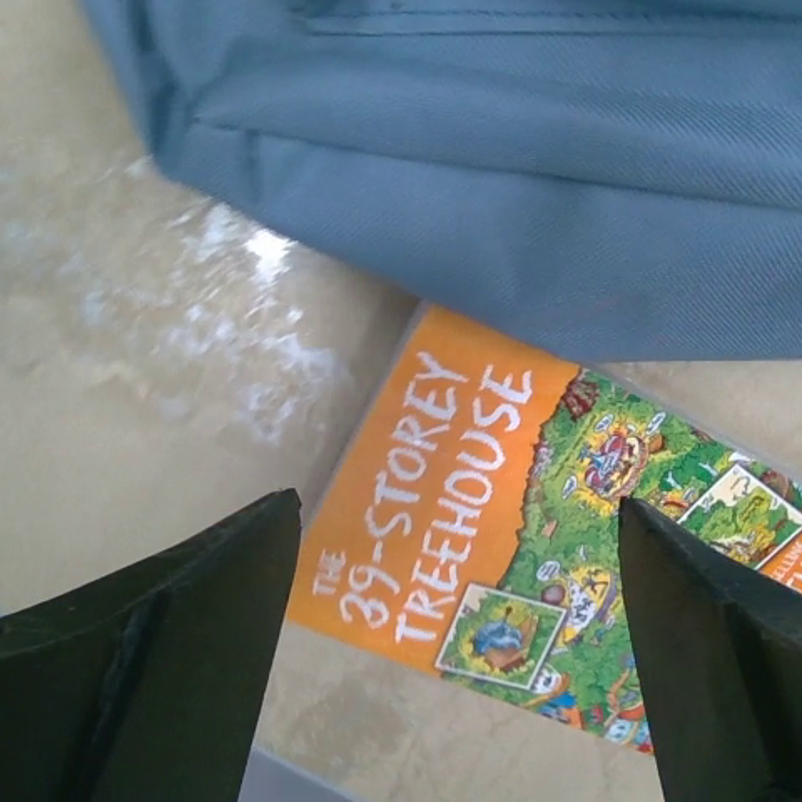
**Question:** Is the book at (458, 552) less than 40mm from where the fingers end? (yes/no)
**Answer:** no

